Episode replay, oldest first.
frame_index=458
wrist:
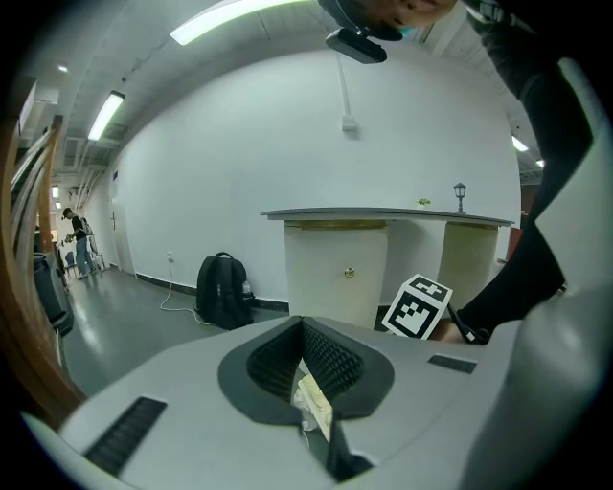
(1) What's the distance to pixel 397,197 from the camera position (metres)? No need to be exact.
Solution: Depth: 0.81 m.
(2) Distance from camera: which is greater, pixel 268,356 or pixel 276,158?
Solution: Pixel 276,158 is the farther one.
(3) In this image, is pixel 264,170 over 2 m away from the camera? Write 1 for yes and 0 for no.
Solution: 0
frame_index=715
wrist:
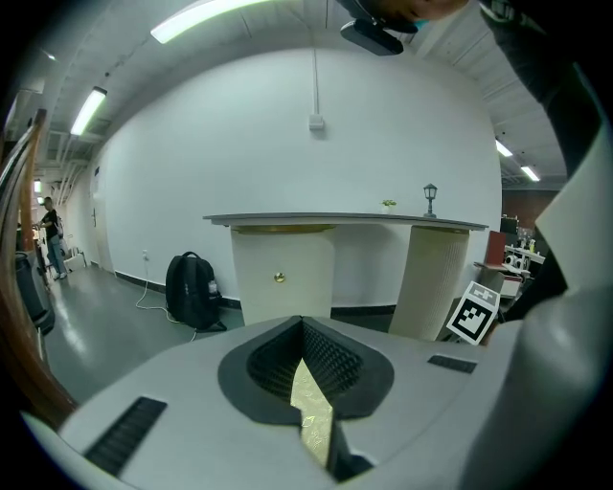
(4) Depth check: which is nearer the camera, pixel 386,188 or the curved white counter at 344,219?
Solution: The curved white counter at 344,219 sits closer.
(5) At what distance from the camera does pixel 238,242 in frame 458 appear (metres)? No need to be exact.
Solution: It's 1.04 m away.
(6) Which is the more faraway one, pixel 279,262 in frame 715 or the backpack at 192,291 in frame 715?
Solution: the backpack at 192,291 in frame 715
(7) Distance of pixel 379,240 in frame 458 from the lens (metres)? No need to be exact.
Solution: 0.39 m.
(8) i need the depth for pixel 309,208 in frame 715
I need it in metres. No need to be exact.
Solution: Estimated at 0.88 m.
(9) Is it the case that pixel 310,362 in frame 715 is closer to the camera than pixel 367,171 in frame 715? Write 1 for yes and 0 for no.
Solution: 1
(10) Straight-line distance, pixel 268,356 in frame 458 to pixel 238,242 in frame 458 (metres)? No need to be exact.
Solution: It comes to 1.08 m.
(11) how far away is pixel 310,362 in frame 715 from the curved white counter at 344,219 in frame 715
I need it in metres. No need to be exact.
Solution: 0.30 m
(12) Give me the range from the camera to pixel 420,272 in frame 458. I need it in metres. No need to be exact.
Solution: The depth is 0.85 m.
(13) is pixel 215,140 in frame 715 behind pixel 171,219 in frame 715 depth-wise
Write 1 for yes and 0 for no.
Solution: 0
